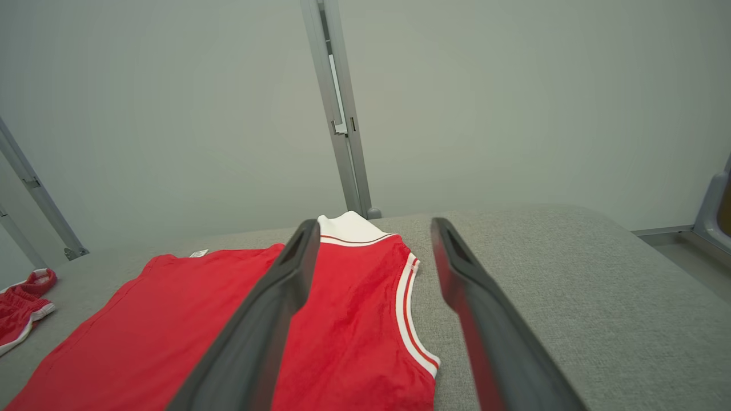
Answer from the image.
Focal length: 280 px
Pick the farther one: the point at (350, 49) or the point at (629, 206). -> The point at (629, 206)
hey which is further back, the point at (553, 51) or the point at (156, 388) -> The point at (553, 51)
What's the range from the camera to the point at (242, 209)? -> 0.754 m
Depth to the point at (65, 178), please. -> 0.700 m
Estimate how far from the lens the point at (98, 181) is. -> 0.707 m
